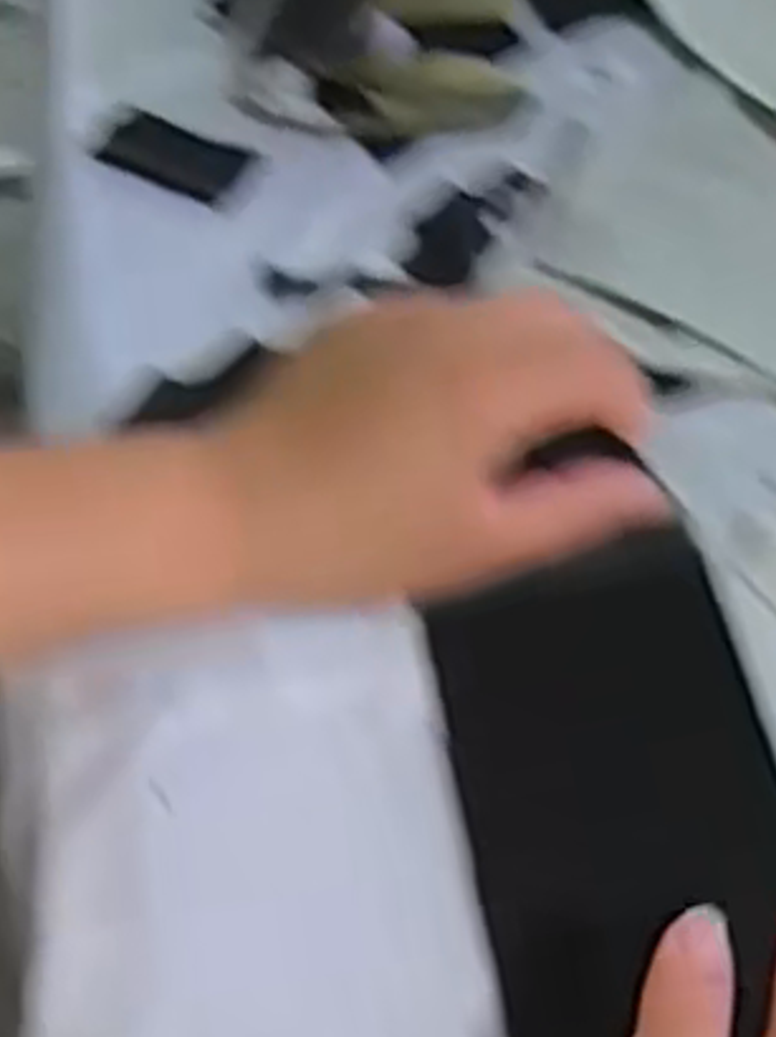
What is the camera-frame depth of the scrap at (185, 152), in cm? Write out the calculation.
Edge pixels: (106, 132), (239, 182)
Actual size parallel to the image plane ≈ 4.9 cm
Size in pixels = √((239 - 106)² + (182 - 132)²) = 142 px
Focal length ≈ 1450 px
Depth = focal length × actual size / size in pixels = 1450 × 4.9 / 142 = 50.0 cm
